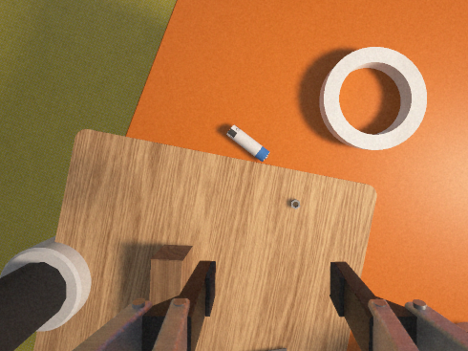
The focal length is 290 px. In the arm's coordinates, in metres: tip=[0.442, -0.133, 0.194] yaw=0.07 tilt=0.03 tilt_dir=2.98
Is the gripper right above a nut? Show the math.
Nut: at (297, 206)
Where the gripper would land: (267, 204)
Offset right in the image ≈ 0.033 m
Offset up in the image ≈ 0.000 m
Image right, in the arm's axes = (cos(yaw), sin(yaw)) = (cos(0.07), sin(0.07)) = (0.998, 0.070)
Image up, in the arm's axes = (-sin(yaw), cos(yaw)) = (-0.070, 0.998)
Move = offset right · image right + offset up · image up = 0.033 · (0.998, 0.070) + 0.000 · (-0.070, 0.998) = (0.033, 0.002) m
Target = tip + move = (0.442, -0.133) + (0.033, 0.002) = (0.475, -0.131) m
Distance to move = √(0.033² + 0.002²) = 0.033 m
Lined up (within 0.02 m)? 0.033 ≥ 0.02, so no
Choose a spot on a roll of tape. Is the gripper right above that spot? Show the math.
Roll of tape: at (406, 88)
Where the gripper would land: (267, 204)
Offset right in the image ≈ 0.146 m
Offset up in the image ≈ 0.130 m
Image right, in the arm's axes = (cos(yaw), sin(yaw)) = (cos(0.07), sin(0.07)) = (0.998, 0.070)
Image up, in the arm's axes = (-sin(yaw), cos(yaw)) = (-0.070, 0.998)
Move = offset right · image right + offset up · image up = 0.146 · (0.998, 0.070) + 0.130 · (-0.070, 0.998) = (0.137, 0.140) m
Target = tip + move = (0.442, -0.133) + (0.137, 0.140) = (0.579, 0.007) m
Distance to move = √(0.137² + 0.140²) = 0.196 m
Lined up (within 0.02 m)? 0.196 ≥ 0.02, so no
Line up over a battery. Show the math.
Battery: at (247, 142)
Where the gripper would land: (267, 204)
Offset right in the image ≈ -0.022 m
Offset up in the image ≈ 0.069 m
Image right, in the arm's axes = (cos(yaw), sin(yaw)) = (cos(0.07), sin(0.07)) = (0.998, 0.070)
Image up, in the arm's axes = (-sin(yaw), cos(yaw)) = (-0.070, 0.998)
Move = offset right · image right + offset up · image up = -0.022 · (0.998, 0.070) + 0.069 · (-0.070, 0.998) = (-0.027, 0.067) m
Target = tip + move = (0.442, -0.133) + (-0.027, 0.067) = (0.415, -0.066) m
Distance to move = √((-0.027)² + 0.067²) = 0.072 m
Lined up to begin with (within 0.02 m)? 0.072 ≥ 0.02, so no
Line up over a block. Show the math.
Block: at (169, 272)
Where the gripper would land: (267, 204)
Offset right in the image ≈ -0.096 m
Offset up in the image ≈ -0.058 m
Image right, in the arm's axes = (cos(yaw), sin(yaw)) = (cos(0.07), sin(0.07)) = (0.998, 0.070)
Image up, in the arm's axes = (-sin(yaw), cos(yaw)) = (-0.070, 0.998)
Move = offset right · image right + offset up · image up = -0.096 · (0.998, 0.070) + (-0.058) · (-0.070, 0.998) = (-0.092, -0.065) m
Target = tip + move = (0.442, -0.133) + (-0.092, -0.065) = (0.350, -0.198) m
Distance to move = √((-0.092)² + (-0.065)²) = 0.113 m
Lined up to begin with (within 0.02 m)? 0.113 ≥ 0.02, so no
